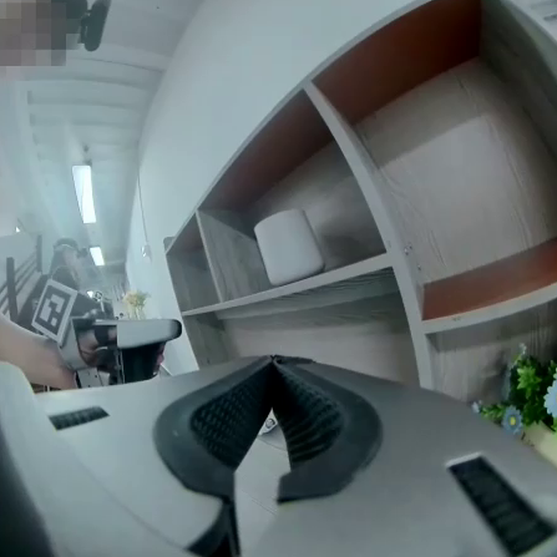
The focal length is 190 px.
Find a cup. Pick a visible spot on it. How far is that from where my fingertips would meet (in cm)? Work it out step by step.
Where the fingertips would meet: at (260, 349), depth ~ 10.7 cm
Cup: at (288, 243), depth ~ 25.2 cm
Forward = object depth - fingertip depth = 25.2 - 10.7 = 14.5 cm
Right of the fingertips ~ 2.9 cm
Down from the fingertips ~ -7.7 cm
Total distance = sqrt(forward**2 + right**2 + down**2) = sqrt(14.5**2 + 2.9**2 + (-7.7)**2) = 16.7 cm
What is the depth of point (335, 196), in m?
0.304
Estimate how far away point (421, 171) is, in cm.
20.6
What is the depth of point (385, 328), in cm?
27.5
